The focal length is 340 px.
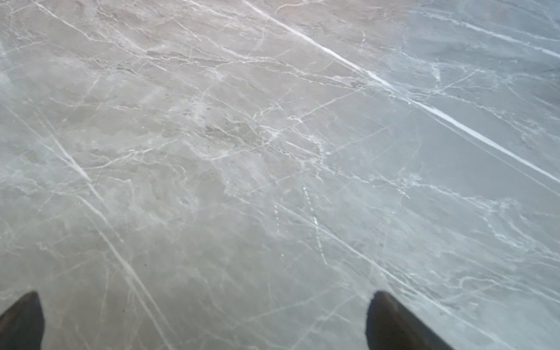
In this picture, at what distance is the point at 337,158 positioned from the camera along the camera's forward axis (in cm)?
21.9

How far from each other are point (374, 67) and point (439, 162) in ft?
0.279

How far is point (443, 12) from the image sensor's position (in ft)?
1.088

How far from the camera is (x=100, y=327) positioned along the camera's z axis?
14.6cm

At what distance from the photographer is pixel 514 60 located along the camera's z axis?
30.4 cm

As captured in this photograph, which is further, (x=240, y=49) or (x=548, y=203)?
(x=240, y=49)

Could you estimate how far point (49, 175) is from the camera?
0.175 metres

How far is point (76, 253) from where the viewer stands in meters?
0.158

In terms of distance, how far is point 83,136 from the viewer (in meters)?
0.192

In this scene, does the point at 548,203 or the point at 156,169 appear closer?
the point at 156,169

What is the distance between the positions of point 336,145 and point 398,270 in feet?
0.242

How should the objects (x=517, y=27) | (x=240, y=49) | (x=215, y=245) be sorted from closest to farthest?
(x=215, y=245) → (x=240, y=49) → (x=517, y=27)

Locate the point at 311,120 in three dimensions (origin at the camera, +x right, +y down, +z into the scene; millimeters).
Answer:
(20, -35, 232)

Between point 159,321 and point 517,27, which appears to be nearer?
point 159,321

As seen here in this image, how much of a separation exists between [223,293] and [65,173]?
0.362ft

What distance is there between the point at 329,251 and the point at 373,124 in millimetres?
93

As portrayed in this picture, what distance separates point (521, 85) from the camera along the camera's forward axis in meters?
0.287

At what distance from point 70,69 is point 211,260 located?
17.2 cm

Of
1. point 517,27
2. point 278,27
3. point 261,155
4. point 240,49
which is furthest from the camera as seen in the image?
point 517,27

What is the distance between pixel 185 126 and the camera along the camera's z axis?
0.210m

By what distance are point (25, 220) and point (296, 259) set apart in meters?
0.143

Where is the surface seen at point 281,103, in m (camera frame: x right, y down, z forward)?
(0.000, -0.047, 0.236)

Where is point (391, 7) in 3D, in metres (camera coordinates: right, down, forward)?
(0.103, -0.149, 0.326)
